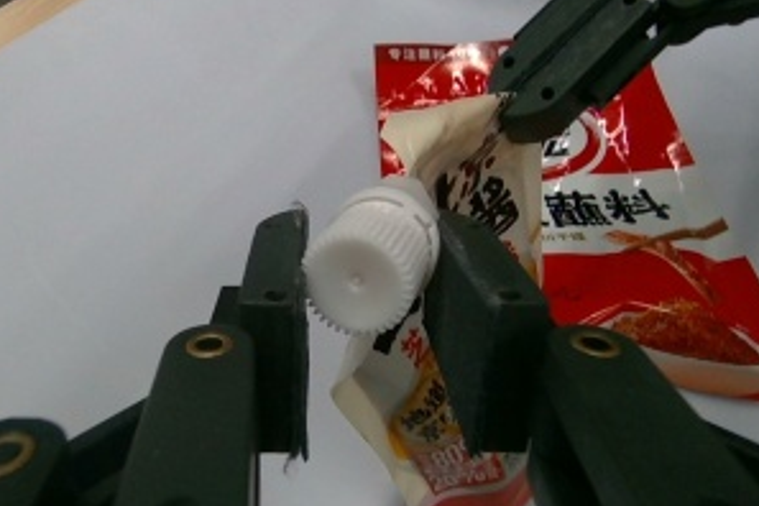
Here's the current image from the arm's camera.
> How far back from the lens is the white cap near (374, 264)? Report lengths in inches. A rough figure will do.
3 inches
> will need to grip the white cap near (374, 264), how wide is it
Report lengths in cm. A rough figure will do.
2 centimeters
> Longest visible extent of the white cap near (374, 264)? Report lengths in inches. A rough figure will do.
1 inch
